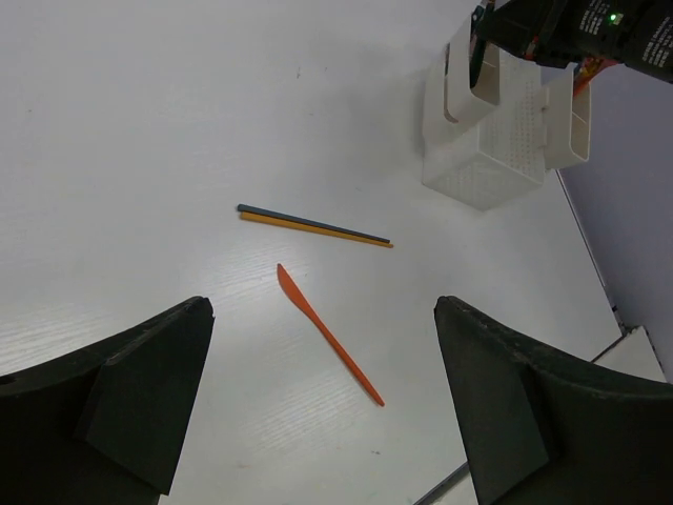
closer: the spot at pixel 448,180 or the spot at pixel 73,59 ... The spot at pixel 73,59
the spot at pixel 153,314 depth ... 35.8cm
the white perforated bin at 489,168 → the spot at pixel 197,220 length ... 34.3cm
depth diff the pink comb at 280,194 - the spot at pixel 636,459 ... Pink comb not found
